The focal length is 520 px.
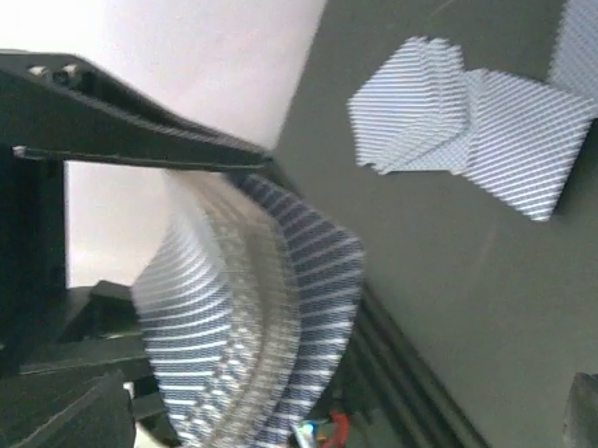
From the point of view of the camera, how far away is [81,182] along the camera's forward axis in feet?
1.914

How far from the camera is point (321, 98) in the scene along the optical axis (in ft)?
1.560

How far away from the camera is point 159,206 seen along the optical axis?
2.073 ft

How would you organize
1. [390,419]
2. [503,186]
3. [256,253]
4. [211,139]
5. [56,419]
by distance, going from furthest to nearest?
1. [390,419]
2. [503,186]
3. [211,139]
4. [256,253]
5. [56,419]

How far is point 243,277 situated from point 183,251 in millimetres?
33

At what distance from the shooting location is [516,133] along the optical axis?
27.1 cm

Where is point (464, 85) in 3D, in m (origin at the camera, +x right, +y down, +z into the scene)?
(0.103, -0.086, 0.315)

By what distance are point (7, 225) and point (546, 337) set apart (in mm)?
234

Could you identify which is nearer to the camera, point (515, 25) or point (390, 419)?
point (515, 25)

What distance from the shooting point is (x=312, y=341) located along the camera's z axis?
12.2cm

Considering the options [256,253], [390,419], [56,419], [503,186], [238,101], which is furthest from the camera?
[238,101]

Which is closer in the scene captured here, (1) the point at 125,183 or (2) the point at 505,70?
(2) the point at 505,70

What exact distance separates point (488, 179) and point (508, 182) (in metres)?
0.016

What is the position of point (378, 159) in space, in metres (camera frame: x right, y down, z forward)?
(0.059, -0.048, 0.383)

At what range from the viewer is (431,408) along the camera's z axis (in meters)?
0.314

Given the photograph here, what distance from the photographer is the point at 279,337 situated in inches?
4.72

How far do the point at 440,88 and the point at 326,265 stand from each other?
246 millimetres

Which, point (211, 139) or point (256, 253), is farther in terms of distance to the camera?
point (211, 139)

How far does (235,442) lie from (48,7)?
0.478 metres

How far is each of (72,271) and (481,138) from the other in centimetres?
53.0

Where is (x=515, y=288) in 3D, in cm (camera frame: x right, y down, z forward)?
(11.5, 3.4, 26.9)

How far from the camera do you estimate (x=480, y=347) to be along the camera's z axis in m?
0.286

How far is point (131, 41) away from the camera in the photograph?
0.515 meters
